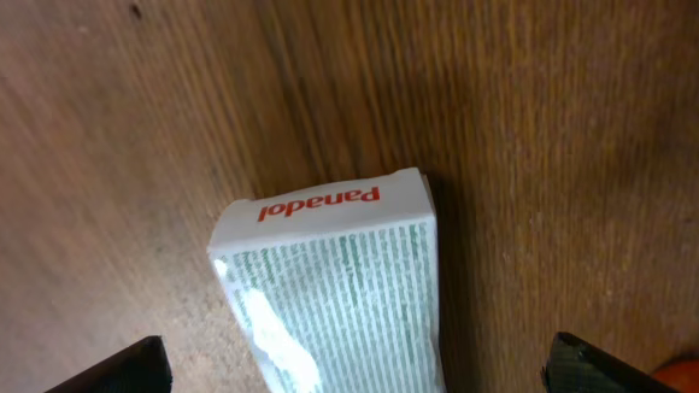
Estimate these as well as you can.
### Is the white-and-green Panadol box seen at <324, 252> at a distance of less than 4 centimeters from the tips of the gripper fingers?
yes

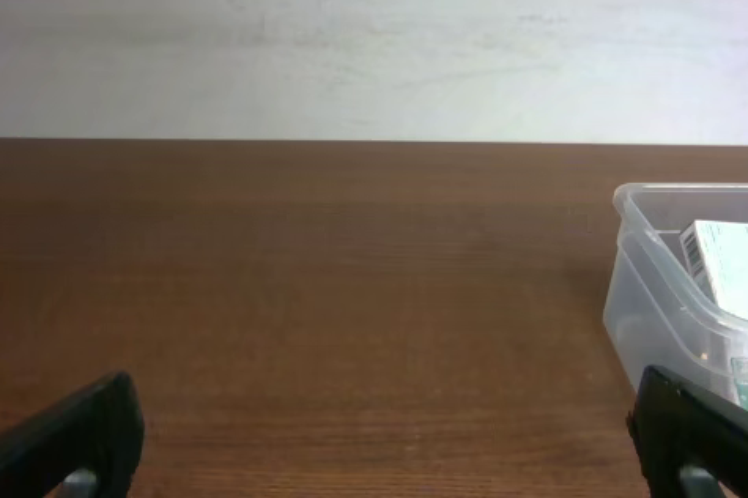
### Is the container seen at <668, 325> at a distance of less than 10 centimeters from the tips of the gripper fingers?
no

